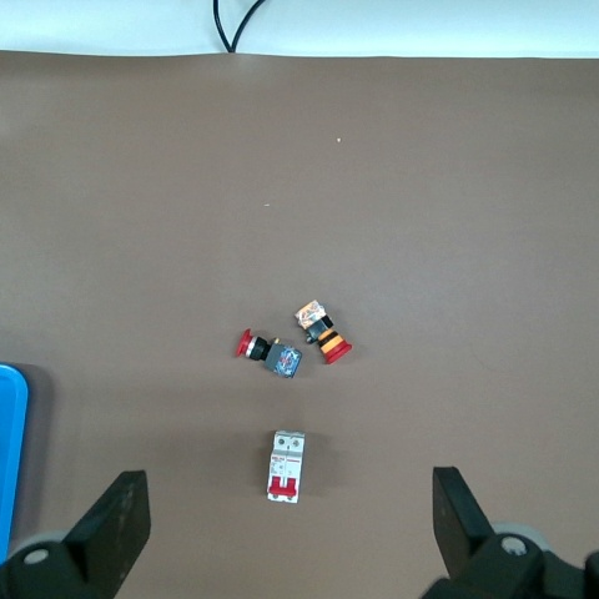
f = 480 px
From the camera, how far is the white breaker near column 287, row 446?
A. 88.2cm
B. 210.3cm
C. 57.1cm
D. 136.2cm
C
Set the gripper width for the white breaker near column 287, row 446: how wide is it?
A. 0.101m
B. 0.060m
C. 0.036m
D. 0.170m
C
